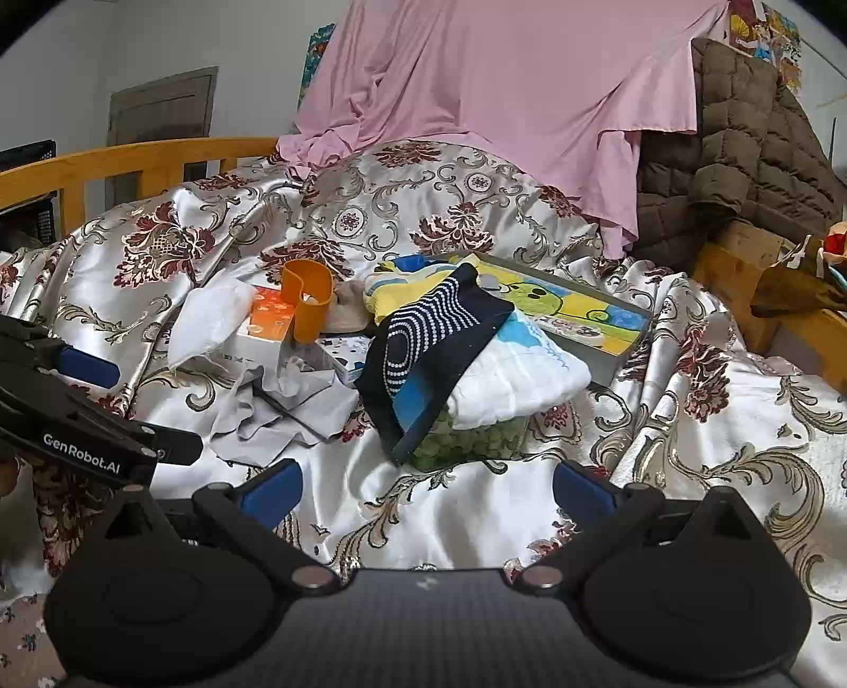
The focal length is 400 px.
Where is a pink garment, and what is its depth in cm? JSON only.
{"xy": [557, 87], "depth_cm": 90.4}
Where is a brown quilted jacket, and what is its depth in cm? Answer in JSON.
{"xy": [728, 163], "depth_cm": 49.6}
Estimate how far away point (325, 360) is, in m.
0.347
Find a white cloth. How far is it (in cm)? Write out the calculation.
Position in the image: (522, 373)
Edges: (474, 359), (538, 412)
Size in the image = sqrt((538 - 474)^2 + (412 - 359)^2) = 83 px
Actual size: about 5.3 cm
Depth = focal length * actual size / size in the image = 400 * 5.3 / 83 = 25.5 cm
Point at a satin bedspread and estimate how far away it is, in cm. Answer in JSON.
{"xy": [695, 412], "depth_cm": 31.6}
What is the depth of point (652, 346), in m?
0.411
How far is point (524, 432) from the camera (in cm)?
29.6
